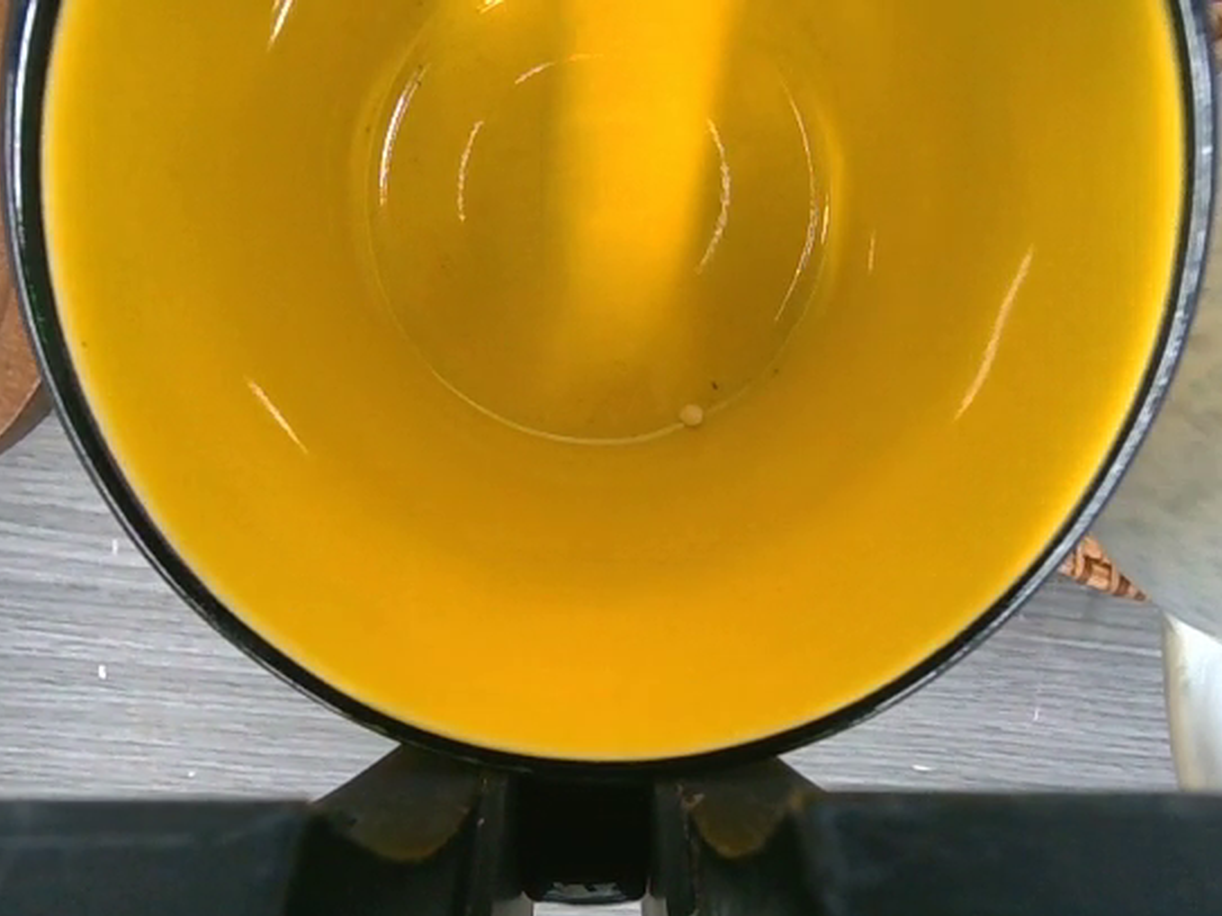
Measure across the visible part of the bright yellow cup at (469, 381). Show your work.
Real size: about 9.4 cm
Edges: (52, 381), (1160, 381)
Size in the image = 1160 - 52 = 1108 px
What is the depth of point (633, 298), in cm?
13.9
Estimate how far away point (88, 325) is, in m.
0.072
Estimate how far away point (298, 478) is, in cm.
9.3
